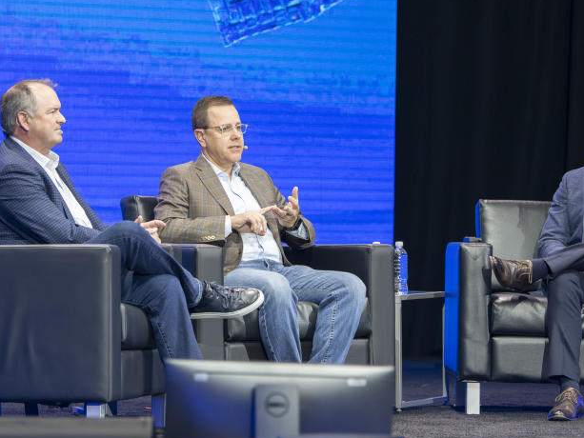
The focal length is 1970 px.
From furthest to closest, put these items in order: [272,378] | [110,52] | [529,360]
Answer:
[110,52] > [529,360] > [272,378]

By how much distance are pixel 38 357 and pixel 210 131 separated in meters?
1.94

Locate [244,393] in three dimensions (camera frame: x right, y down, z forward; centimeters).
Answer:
(-8, 29, 328)

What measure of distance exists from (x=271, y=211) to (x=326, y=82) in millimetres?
3094

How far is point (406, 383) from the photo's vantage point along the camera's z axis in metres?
9.39

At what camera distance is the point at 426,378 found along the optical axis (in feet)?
32.0

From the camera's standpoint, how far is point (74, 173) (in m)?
9.58

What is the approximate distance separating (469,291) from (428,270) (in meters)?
3.79

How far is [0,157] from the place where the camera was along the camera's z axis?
6.10 meters

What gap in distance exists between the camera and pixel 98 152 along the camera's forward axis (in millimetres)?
9638

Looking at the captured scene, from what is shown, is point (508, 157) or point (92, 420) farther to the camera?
point (508, 157)

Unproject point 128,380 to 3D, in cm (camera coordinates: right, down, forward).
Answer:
(-48, 47, 578)

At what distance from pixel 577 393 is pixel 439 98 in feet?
14.0

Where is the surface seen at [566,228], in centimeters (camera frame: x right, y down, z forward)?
(112, 4, 807)

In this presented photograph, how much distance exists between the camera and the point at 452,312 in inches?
298

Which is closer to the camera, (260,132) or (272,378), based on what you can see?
(272,378)

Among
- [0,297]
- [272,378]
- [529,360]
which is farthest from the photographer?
[529,360]

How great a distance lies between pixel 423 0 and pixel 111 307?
5636 millimetres

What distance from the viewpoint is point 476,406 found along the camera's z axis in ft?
24.0

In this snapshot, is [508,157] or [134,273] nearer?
[134,273]

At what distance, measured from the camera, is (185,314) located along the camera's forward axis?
593 cm

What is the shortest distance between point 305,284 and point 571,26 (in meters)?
4.85

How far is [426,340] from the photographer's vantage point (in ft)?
36.7
